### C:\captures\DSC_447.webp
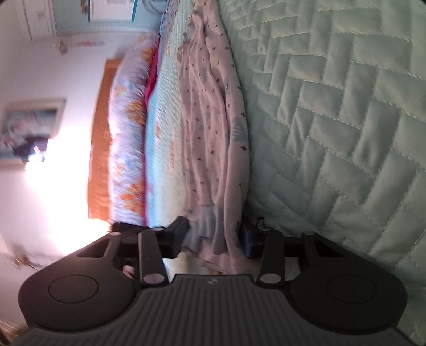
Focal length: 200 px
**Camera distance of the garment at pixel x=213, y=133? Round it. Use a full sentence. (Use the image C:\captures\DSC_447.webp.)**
From the lens, the garment at pixel x=213, y=133 is about 0.2 m away.

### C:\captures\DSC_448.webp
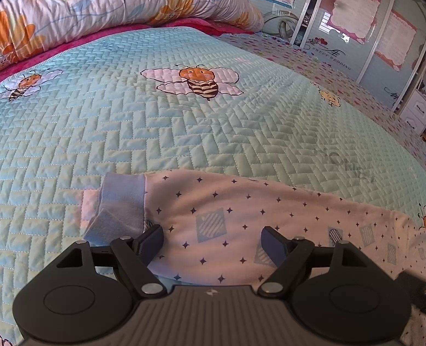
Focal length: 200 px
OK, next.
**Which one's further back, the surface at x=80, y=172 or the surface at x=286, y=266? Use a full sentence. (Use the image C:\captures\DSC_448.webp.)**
Of the surface at x=80, y=172 and the surface at x=286, y=266, the one with the larger depth is the surface at x=80, y=172.

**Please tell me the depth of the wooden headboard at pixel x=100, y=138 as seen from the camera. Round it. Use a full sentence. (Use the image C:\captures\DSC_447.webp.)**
The camera sees the wooden headboard at pixel x=100, y=138 at a depth of 1.4 m.

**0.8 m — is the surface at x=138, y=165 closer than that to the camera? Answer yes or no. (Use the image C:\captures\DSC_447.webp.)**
No

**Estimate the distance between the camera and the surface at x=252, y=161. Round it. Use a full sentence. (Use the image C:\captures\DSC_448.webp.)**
The surface at x=252, y=161 has a depth from the camera of 0.2 m.

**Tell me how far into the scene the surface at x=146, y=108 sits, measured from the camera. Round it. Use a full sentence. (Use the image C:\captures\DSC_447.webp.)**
Along the camera's viewing axis, the surface at x=146, y=108 is 1.2 m out.

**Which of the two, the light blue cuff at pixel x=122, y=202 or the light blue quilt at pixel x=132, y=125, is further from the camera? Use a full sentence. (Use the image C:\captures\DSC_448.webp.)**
Between the light blue cuff at pixel x=122, y=202 and the light blue quilt at pixel x=132, y=125, the object deeper in the scene is the light blue quilt.

